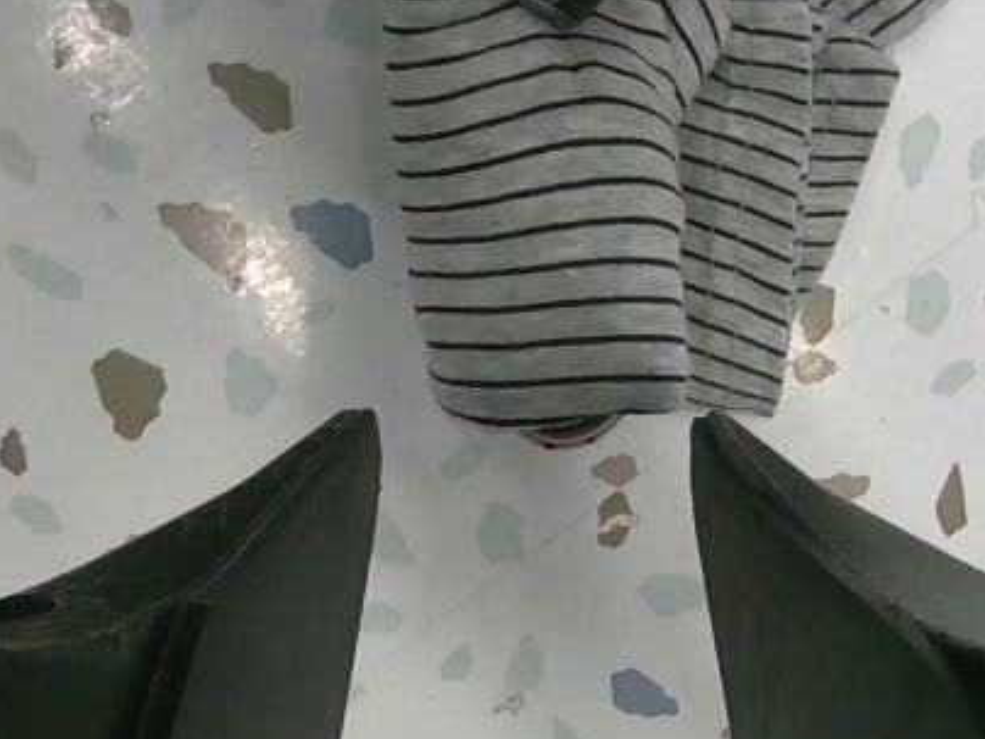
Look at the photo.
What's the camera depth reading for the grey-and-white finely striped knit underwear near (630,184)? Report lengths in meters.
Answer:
Roughly 0.157 m.
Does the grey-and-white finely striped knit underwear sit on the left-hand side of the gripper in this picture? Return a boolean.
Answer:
false
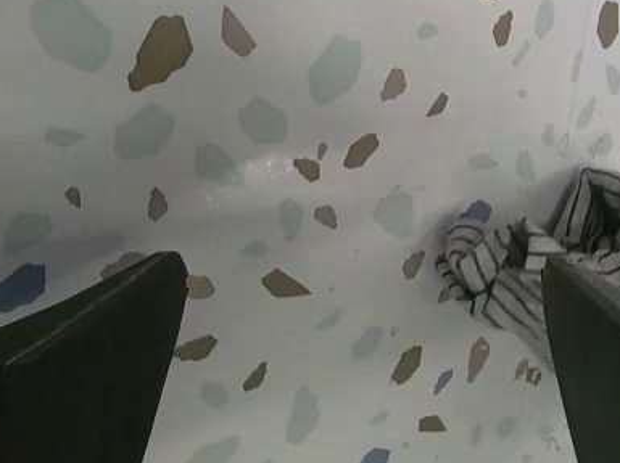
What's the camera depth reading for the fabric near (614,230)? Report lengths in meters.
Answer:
Roughly 0.256 m.
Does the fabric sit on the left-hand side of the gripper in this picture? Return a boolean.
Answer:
false
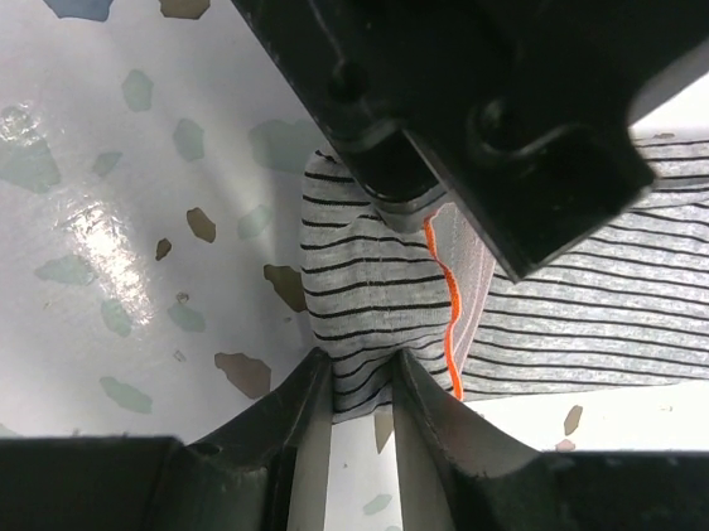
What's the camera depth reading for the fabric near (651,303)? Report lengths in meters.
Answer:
Roughly 0.183 m.
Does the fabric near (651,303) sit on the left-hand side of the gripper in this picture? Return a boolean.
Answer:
false
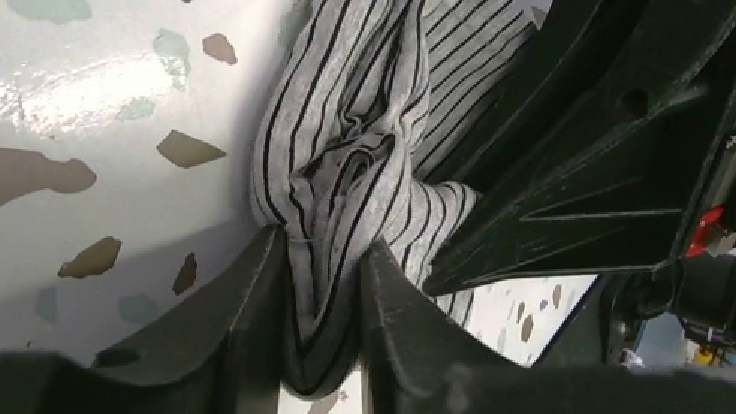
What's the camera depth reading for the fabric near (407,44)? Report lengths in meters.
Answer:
Roughly 0.157 m.
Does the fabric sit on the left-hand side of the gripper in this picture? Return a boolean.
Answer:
false
